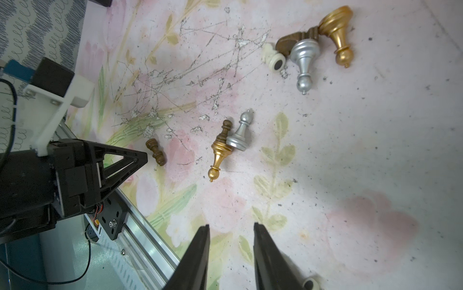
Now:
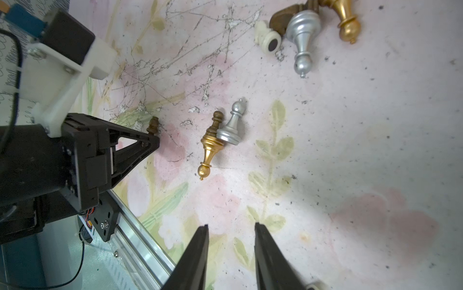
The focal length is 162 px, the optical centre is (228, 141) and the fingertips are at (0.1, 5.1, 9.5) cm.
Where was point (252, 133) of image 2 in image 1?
[258, 140]
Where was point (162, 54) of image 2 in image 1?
[175, 66]
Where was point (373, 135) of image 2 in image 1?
[363, 146]
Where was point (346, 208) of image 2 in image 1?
[340, 209]
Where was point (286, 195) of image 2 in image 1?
[287, 197]
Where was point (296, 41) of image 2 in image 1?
[299, 63]
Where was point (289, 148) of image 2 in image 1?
[291, 155]
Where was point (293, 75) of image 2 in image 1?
[295, 91]
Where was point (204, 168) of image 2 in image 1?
[214, 171]
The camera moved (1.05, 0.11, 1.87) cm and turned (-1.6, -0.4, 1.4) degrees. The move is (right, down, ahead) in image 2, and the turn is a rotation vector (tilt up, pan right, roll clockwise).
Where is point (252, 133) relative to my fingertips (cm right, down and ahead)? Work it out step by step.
Match in image 1: (258, 140)
Lens distortion: small
Without the rotation = (258, 140) rotated by (1.6, 0.4, -1.4) degrees = (259, 135)
Parallax in x = 259 − 252 = 7 px, too small to triangulate
Estimated depth ≈ 16.2 cm
Right of the camera = (x − centre x) × depth ÷ focal length = (252 − 228) × 16.2 ÷ 162 = 2.4 cm
Down from the camera = (y − centre y) × depth ÷ focal length = (133 − 141) × 16.2 ÷ 162 = -0.8 cm
Offset = (right, down, depth) − fingertips = (2.4, -0.8, 16.2) − (0.1, 5.1, 9.5) = (2.3, -5.9, 6.7) cm
Between the fingers? no
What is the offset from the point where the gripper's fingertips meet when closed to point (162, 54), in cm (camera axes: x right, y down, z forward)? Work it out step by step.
Match in image 1: (175, 66)
Lens distortion: small
Without the rotation = (175, 66) rotated by (1.6, 0.4, -1.4) degrees = (174, 62)
Parallax in x = 174 − 162 = 12 px
Pixels from centre = 174 − 228 = -54 px
Depth = (focal length × move right − pixels from centre × move ahead) ÷ parallax = (162 × 1.05 − (-54) × 1.87) ÷ 12 = (170.1 − (-100.98)) ÷ 12 = 271.08 ÷ 12 = 22.6 cm
Right of the camera ≈ -9.3 cm
Down from the camera ≈ -11.3 cm
Offset = (right, down, depth) − fingertips = (-9.3, -11.3, 22.6) − (0.1, 5.1, 9.5) = (-9.4, -16.4, 13.1) cm
Between the fingers? no
